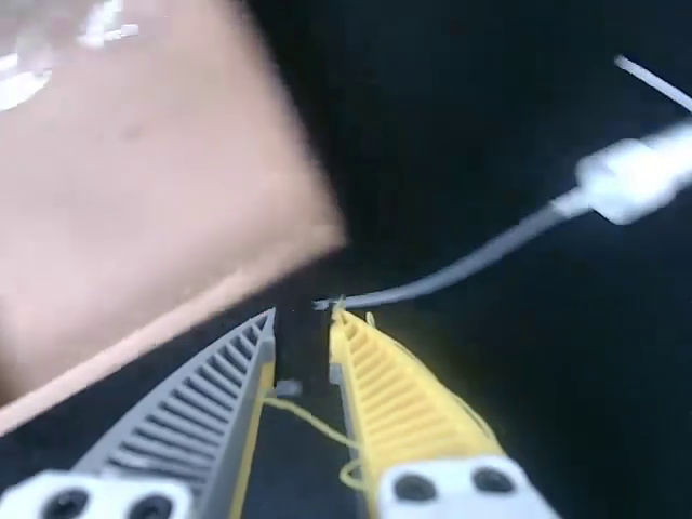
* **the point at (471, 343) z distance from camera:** 0.190 metres.
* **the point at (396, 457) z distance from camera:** 0.082 metres.
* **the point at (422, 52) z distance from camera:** 0.198 metres.
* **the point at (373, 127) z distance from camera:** 0.199 metres.
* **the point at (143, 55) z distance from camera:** 0.213 metres.
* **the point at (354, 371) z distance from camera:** 0.104 metres.
